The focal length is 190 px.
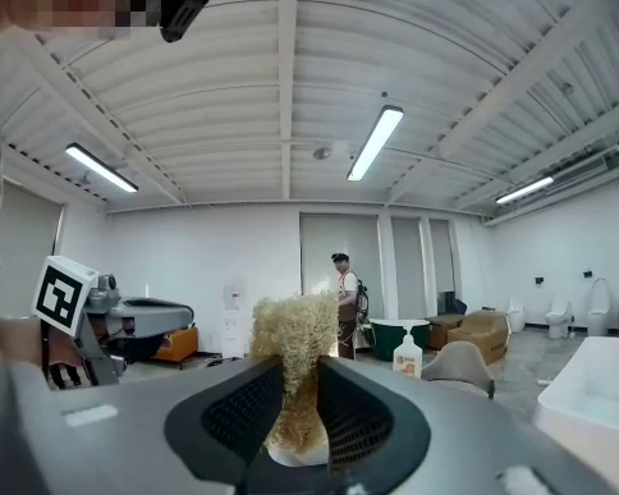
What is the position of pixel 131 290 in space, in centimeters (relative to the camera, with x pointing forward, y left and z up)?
(272.2, 329.6, -75.4)

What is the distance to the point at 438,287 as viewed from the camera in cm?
347.1

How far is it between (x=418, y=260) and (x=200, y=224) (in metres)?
4.142

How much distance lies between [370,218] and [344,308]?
217.5cm

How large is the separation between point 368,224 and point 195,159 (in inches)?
119.75

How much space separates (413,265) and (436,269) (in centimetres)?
58.1

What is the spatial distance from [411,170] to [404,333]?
7.946ft

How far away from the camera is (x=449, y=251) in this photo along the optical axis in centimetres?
365.1

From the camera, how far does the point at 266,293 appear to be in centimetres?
301.8

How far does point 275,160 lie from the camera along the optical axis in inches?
96.19

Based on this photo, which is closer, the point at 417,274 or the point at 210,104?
the point at 210,104

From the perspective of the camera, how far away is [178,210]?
10.267 feet

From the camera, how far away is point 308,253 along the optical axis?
3.321 m

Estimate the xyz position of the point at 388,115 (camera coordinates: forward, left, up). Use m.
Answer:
(1.344, -0.629, 1.058)

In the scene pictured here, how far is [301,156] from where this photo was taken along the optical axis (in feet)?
7.817

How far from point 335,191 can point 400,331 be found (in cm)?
251.1

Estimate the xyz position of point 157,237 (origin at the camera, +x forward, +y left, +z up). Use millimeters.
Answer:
(2987, 2768, 228)

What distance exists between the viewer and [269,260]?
313.3 cm

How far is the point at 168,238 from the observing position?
9.860ft

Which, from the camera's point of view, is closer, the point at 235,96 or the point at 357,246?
the point at 235,96

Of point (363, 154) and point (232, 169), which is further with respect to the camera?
point (232, 169)
